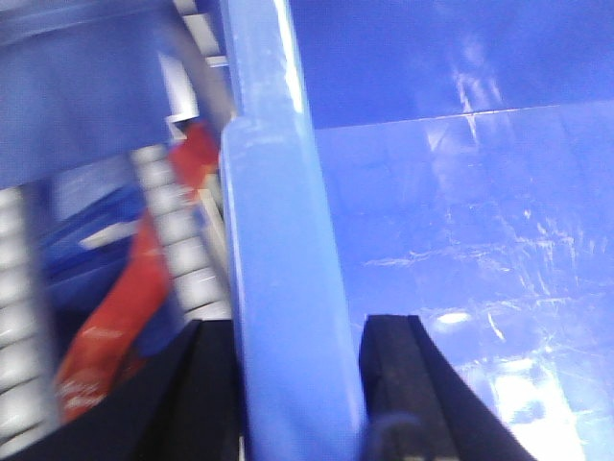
Q1. Kindly provide the distance between pixel (567, 230) and the blue bin @ (460, 241).
Options: 7 cm | 5 cm | 3 cm
A1. 7 cm

Q2. I need to know which is nearer the camera, pixel (45, 430) or the blue bin @ (460, 241).
Options: the blue bin @ (460, 241) | pixel (45, 430)
A2. the blue bin @ (460, 241)

Q3. Compute the depth of pixel (539, 272) in camera coordinates.
Options: 15 cm | 28 cm
A3. 28 cm

Q4. Tell me which of pixel (176, 207) and pixel (567, 230) sits nearer to the lens.
Options: pixel (176, 207) | pixel (567, 230)
A4. pixel (567, 230)

Q5. distance from camera to pixel (484, 345)?
Options: 10 cm | 27 cm | 16 cm
A5. 27 cm

Q6. What's the distance from my viewpoint to pixel (42, 372)?
Options: 37 cm | 61 cm
A6. 37 cm

Q7. How far does pixel (79, 36) lie from the point of view of this shot?
Options: 14 cm | 41 cm | 24 cm | 8 cm
A7. 41 cm

Q8. Taking depth into account, what's the distance between pixel (42, 372) and pixel (79, 36)?
Options: 14 cm | 28 cm
A8. 28 cm

